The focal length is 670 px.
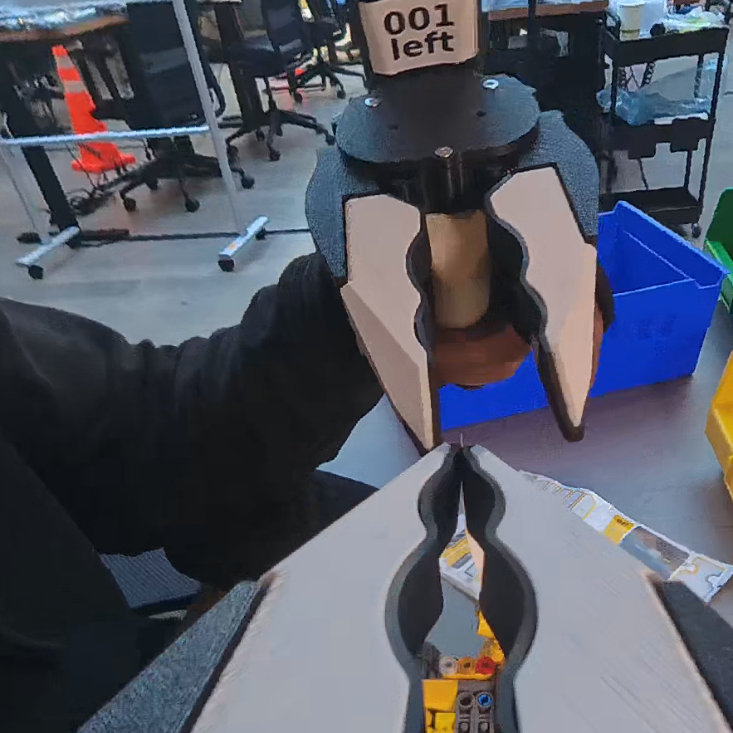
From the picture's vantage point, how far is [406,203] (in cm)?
24.8

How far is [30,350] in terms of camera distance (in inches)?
16.74

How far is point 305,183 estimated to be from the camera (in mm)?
4087

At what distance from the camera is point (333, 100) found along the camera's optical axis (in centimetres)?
563.7

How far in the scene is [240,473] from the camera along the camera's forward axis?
42.9cm

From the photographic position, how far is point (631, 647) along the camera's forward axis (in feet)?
0.24

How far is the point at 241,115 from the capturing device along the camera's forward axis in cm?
492.5

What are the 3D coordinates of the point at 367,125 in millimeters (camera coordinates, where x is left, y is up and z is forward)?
(-5, 79, 263)

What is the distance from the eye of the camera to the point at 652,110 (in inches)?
100.61

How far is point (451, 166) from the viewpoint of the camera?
0.24 m
